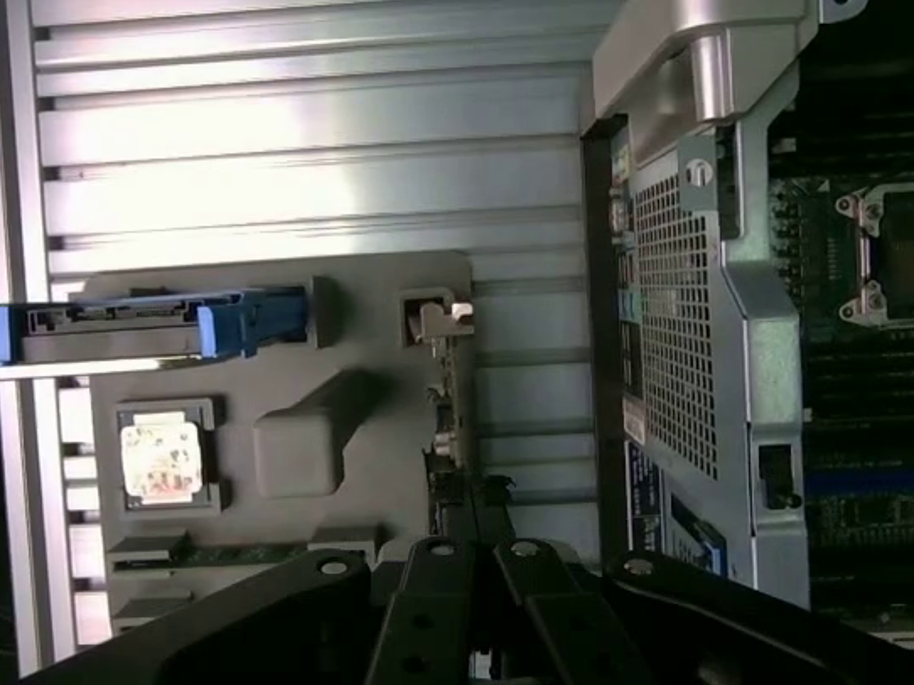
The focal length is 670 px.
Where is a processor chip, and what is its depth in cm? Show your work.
Pixel: (159, 444)
Opposite edges: (159, 414), (164, 503)
Span in pixels = √((164 − 159)² + (503 − 414)²) = 89 px
Physical span ≈ 4.9 cm
Distance = focal length × physical span ÷ span in pixels = 670 × 4.9 ÷ 89 = 36.9 cm
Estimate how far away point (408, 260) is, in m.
0.368
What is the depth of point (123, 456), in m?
0.360
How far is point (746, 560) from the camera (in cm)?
20.8
